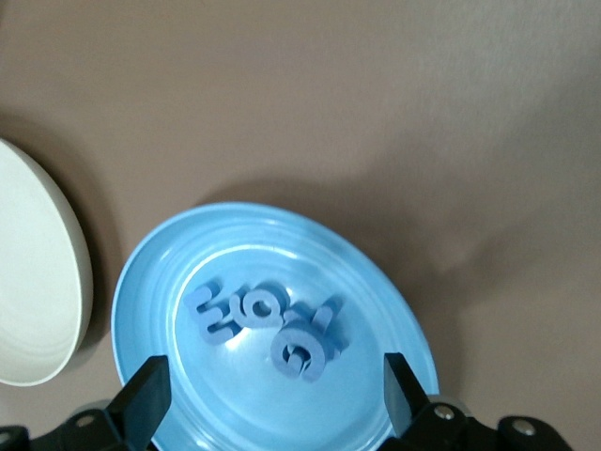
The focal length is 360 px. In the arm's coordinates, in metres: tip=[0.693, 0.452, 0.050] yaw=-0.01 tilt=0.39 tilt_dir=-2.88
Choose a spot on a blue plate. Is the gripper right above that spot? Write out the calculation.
Blue plate: pixel (244, 241)
Going straight down, the gripper lands at: (301, 330)
Gap right in the image ≈ -0.035 m
Gap up in the image ≈ 0.044 m
Image right, in the arm's axes = (cos(yaw), sin(yaw)) = (cos(-0.01), sin(-0.01)) = (1.000, -0.010)
Image up, in the arm's axes = (-sin(yaw), cos(yaw)) = (0.010, 1.000)
Move = gap right × image right + gap up × image up = -0.035 × (1.000, -0.010) + 0.044 × (0.010, 1.000) = (-0.035, 0.044) m
New position = tip + move = (0.693, 0.452) + (-0.035, 0.044) = (0.658, 0.496) m
Length of the move = √((-0.035)² + 0.044²) = 0.056 m
Lined up (within 0.02 m)? 0.056 ≥ 0.02, so no
